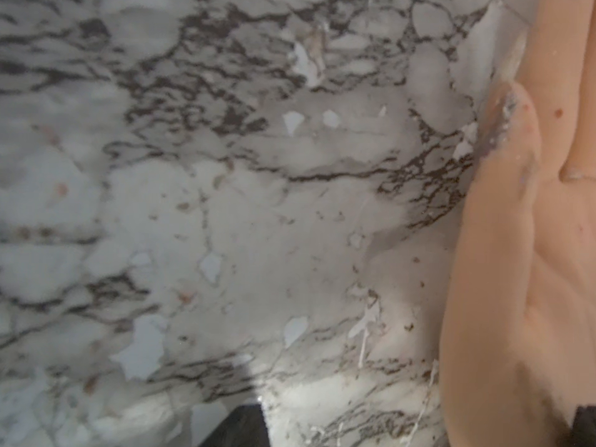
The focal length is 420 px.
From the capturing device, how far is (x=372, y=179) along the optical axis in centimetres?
10.6

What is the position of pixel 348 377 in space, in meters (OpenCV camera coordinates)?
(0.015, 0.039, 0.118)

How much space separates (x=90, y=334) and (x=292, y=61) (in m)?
0.065

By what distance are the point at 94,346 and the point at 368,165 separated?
2.61 inches

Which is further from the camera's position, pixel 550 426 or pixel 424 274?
pixel 424 274

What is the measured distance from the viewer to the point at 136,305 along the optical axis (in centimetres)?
9.8

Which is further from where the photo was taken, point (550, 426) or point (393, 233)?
point (393, 233)

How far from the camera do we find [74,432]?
10.2 cm

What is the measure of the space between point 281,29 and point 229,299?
5.7 cm

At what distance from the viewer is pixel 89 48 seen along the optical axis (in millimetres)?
85

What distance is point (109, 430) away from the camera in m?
0.103

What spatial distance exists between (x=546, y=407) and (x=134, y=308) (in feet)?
0.301

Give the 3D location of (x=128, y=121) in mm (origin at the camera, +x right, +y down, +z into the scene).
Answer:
(-30, -18, 89)

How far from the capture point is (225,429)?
94 mm

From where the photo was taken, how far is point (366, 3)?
9.4 centimetres

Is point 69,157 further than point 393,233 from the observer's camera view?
No

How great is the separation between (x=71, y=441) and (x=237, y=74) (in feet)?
0.248

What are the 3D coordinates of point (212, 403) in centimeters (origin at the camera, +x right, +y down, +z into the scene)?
(-1.7, 3.8, 10.8)

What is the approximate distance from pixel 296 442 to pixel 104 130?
0.273 ft

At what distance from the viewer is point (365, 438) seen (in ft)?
0.411

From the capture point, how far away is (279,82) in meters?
0.094
